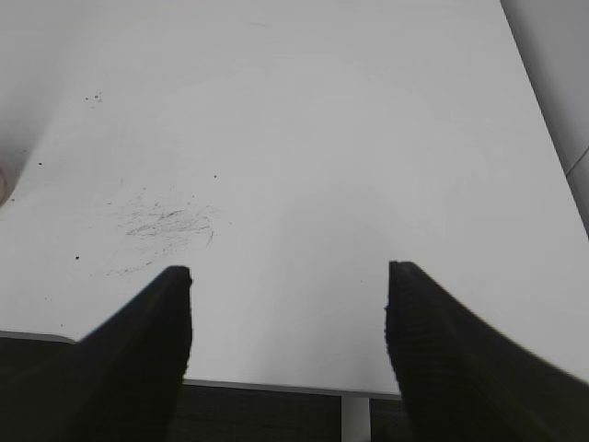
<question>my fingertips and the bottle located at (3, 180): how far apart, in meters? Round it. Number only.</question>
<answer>0.39</answer>
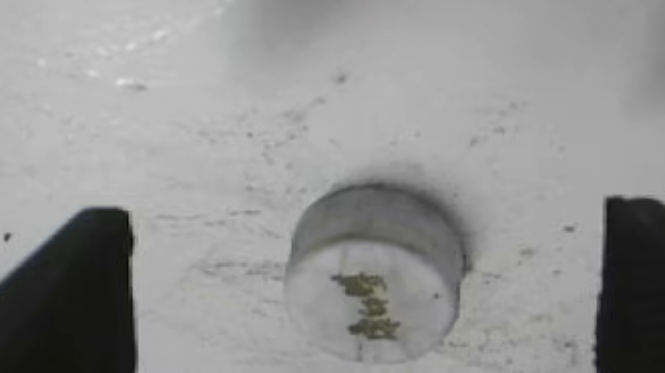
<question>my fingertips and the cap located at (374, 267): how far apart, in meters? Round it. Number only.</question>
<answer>0.03</answer>
